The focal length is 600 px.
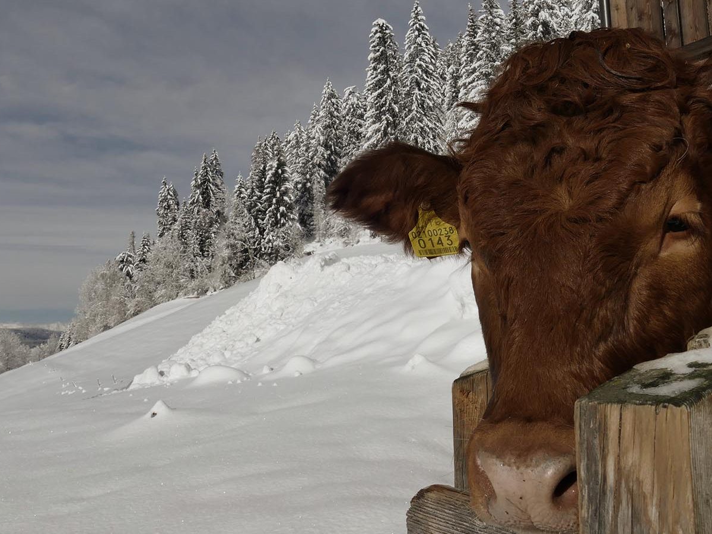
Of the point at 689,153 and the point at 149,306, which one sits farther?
the point at 149,306

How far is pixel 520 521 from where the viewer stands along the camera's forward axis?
1099 mm

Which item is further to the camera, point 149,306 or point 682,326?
point 149,306

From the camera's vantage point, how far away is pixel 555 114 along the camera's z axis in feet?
5.95

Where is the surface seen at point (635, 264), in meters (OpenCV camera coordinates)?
(0.75, -0.01, 1.60)

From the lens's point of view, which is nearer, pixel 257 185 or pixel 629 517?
pixel 629 517

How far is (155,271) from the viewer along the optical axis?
178ft

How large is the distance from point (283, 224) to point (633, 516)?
44857 mm

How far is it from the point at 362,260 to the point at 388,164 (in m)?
15.0

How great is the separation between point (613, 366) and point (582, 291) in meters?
0.19

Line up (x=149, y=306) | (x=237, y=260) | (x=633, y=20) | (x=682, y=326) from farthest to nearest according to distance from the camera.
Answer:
(x=149, y=306), (x=237, y=260), (x=633, y=20), (x=682, y=326)

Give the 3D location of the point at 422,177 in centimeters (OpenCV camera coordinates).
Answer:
(27, -37, 245)

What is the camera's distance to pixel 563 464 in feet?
3.51

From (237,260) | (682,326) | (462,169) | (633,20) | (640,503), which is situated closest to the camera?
(640,503)

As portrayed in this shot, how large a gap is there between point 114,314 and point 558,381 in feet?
209

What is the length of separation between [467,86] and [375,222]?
113ft

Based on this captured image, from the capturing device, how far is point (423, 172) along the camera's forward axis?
8.00ft

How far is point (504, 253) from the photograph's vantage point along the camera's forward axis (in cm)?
162

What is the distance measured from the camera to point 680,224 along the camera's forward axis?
1680 mm

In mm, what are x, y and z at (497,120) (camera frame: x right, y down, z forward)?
(457, -475, 1929)

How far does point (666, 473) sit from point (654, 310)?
0.86 metres

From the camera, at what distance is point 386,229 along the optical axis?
280cm

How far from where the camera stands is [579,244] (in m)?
1.52
